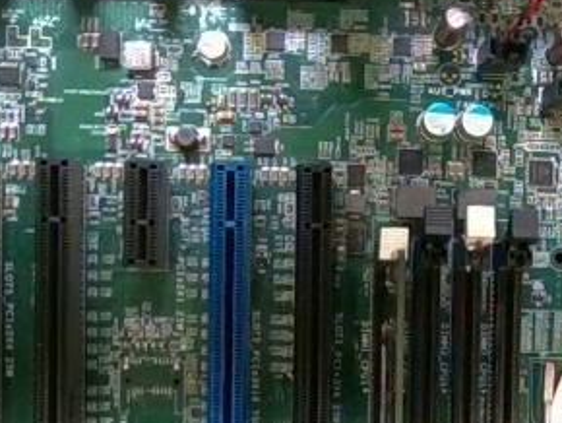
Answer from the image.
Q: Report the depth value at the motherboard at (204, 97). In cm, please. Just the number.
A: 19.8
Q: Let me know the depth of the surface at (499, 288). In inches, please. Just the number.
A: 7.3
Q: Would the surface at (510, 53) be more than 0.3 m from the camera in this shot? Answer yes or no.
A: No.
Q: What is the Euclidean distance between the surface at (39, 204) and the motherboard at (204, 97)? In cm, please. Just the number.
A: 4.8
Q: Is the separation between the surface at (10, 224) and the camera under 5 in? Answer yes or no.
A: No.
